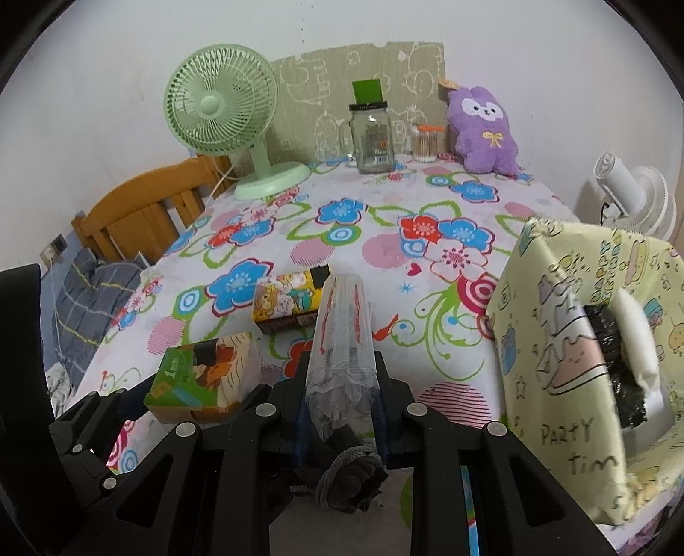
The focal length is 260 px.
Operator: Which is further off, the surface at <451, 377> or the surface at <126, 187>?
Robot: The surface at <126, 187>
Operator: Say which is more distant from the camera: the surface at <395, 364> or the surface at <327, 402>.
Robot: The surface at <395, 364>
Operator: what's the gap in depth from the surface at <169, 396> to the surface at <485, 404>
Robot: Around 3.0 cm
Operator: Along the viewing direction, how far away is the surface at <125, 261>?
Robot: Around 75.7 cm
Operator: Straight-line distance, the surface at <451, 377> to the surface at <485, 404>?
Robot: Around 3.3 cm
